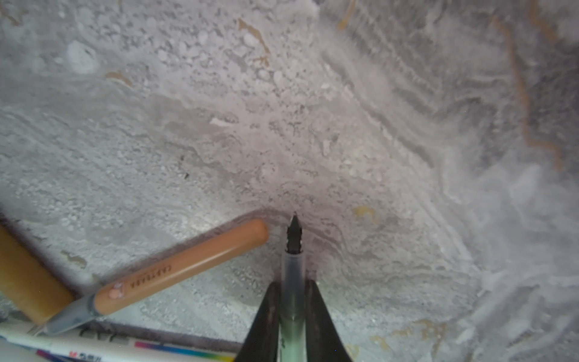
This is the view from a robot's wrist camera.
deeper object, the point at 486,14 vs the point at 496,291: the point at 496,291
3D distance between the point at 400,37 and the point at 81,97: 118 mm
camera range to the point at 63,129: 79 mm
the point at 81,97 depth from viewpoint: 76 mm
the point at 322,154 z-depth: 81 mm
the point at 322,154 to the point at 496,291 straight line: 105 mm
the point at 400,37 depth from viewpoint: 70 mm
d(the point at 272,110, the point at 63,129): 82 mm
